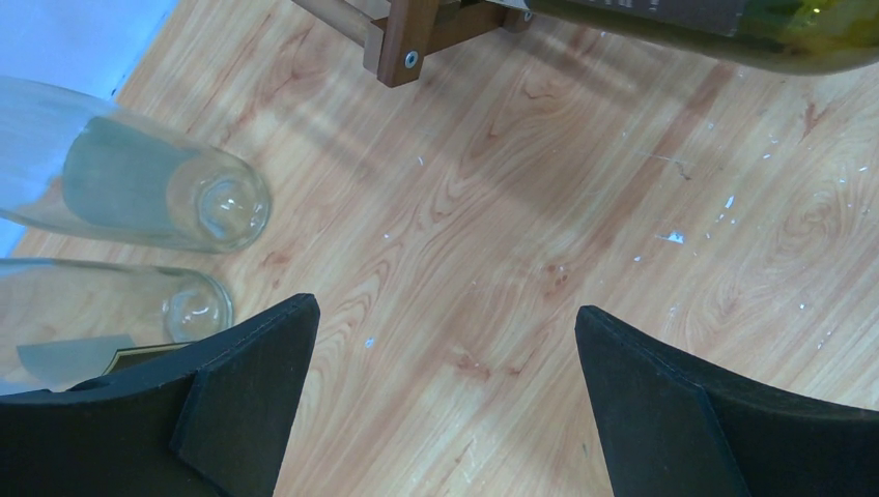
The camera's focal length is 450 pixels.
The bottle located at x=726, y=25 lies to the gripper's right.
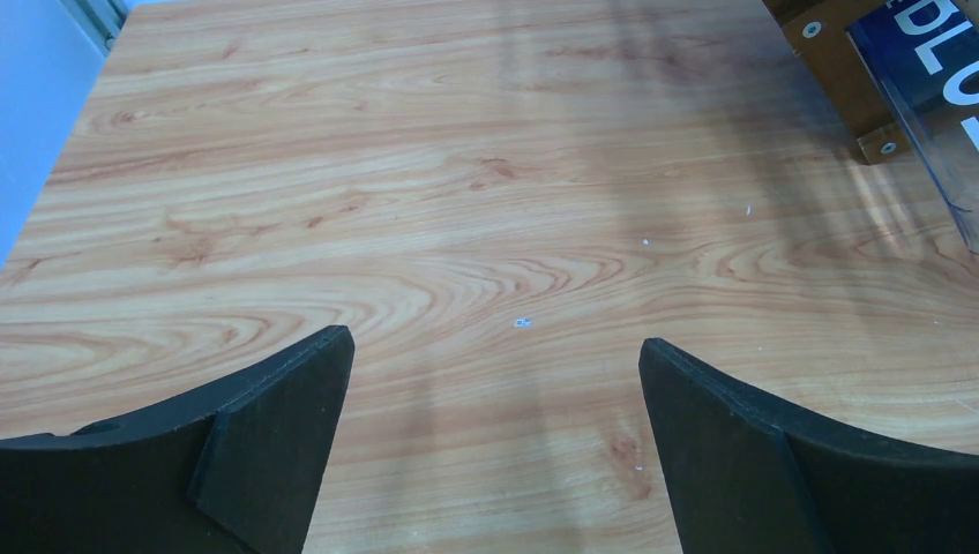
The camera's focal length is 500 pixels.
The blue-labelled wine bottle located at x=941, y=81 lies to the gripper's right.
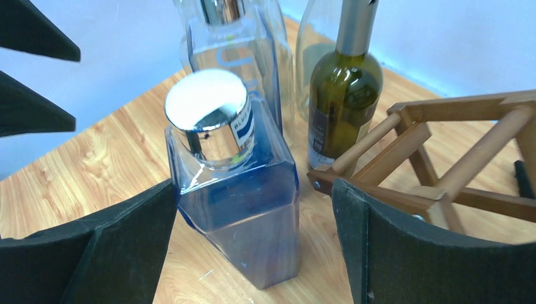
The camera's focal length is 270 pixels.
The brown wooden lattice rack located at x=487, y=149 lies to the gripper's right.
